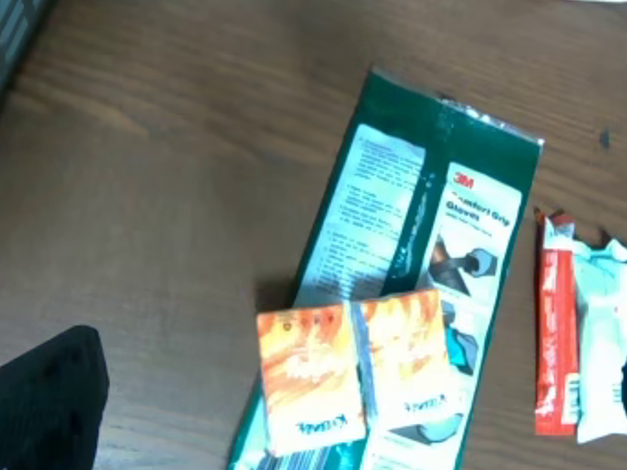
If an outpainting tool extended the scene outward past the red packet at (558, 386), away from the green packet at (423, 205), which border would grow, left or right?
right
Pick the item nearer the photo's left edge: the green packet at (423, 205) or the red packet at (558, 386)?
the green packet
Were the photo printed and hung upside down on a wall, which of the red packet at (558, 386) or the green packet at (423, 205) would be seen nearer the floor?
the green packet
